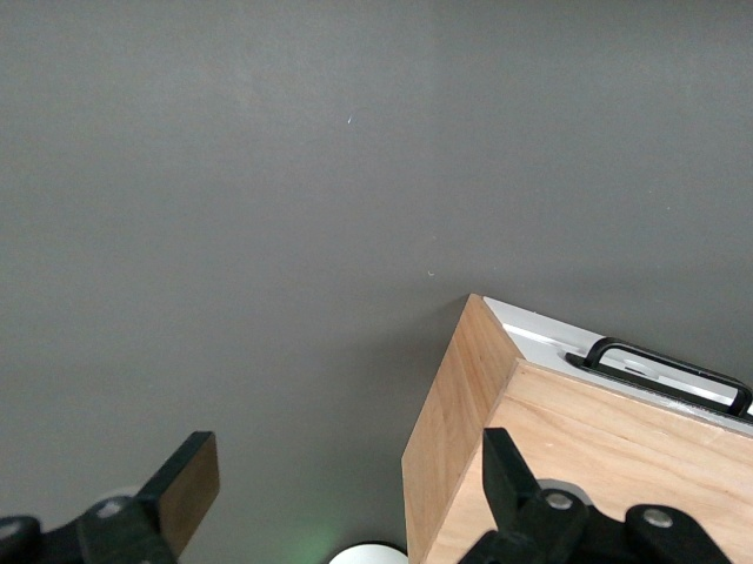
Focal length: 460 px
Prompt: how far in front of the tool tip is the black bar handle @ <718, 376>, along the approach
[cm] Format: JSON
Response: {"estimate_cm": 26.4}

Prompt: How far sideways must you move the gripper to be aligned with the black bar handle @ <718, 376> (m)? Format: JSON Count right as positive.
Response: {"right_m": 0.332}

